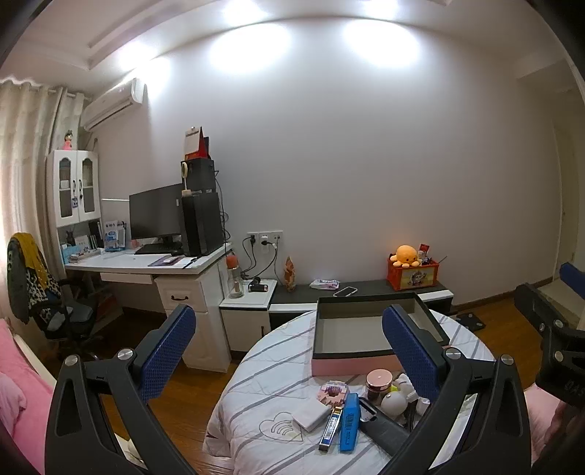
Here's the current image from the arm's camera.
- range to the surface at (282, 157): 4.7 ft
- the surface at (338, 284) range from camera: 4.8 ft
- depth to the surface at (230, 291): 4.5 ft
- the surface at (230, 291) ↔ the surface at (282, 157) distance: 3.1 ft
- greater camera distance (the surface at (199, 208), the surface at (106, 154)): The surface at (106, 154)
